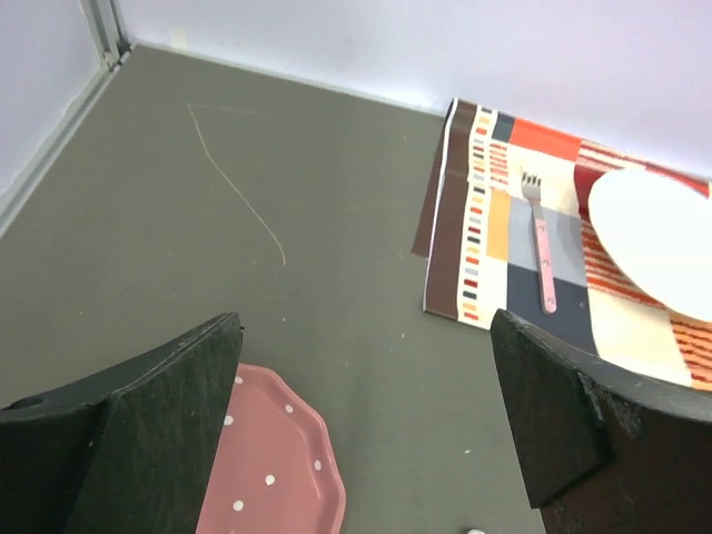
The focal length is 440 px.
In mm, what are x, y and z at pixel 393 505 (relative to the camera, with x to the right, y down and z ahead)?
(22, 170, 308)

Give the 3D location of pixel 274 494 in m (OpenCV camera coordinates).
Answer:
(-0.058, 0.151, 0.287)

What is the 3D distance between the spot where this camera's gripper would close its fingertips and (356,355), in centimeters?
22.2

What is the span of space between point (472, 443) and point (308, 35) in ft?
1.61

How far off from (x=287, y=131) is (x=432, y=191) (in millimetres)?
179

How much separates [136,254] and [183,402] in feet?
1.03

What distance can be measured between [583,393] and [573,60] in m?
0.57

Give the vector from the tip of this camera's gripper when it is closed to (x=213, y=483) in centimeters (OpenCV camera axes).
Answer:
(-9.9, 12.3, 13.4)

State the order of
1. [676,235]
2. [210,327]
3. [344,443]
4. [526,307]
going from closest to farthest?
[210,327] < [344,443] < [526,307] < [676,235]

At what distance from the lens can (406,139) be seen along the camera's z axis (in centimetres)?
53.4

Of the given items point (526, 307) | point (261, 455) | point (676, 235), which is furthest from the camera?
point (676, 235)

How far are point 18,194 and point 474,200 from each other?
44.9 cm

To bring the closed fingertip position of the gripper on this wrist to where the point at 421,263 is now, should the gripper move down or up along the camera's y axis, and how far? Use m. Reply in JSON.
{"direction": "up", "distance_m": 0.024}

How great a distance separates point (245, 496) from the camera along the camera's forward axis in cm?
28.3

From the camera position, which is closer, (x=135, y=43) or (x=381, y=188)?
(x=381, y=188)

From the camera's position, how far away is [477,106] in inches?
21.98

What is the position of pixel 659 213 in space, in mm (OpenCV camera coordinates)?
(357, -66, 517)

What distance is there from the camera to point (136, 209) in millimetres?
398

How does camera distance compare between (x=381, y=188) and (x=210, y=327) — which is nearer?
(x=210, y=327)

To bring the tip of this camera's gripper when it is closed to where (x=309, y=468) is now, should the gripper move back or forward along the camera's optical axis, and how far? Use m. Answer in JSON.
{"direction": "forward", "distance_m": 0.148}

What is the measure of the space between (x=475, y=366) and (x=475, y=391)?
0.88 inches

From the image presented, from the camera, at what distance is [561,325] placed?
42.4cm

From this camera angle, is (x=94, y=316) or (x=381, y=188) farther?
(x=381, y=188)

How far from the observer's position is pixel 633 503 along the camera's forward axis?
7.1 cm

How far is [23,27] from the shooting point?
40.7 cm

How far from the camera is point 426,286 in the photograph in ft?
1.36

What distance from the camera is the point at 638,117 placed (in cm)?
58.3
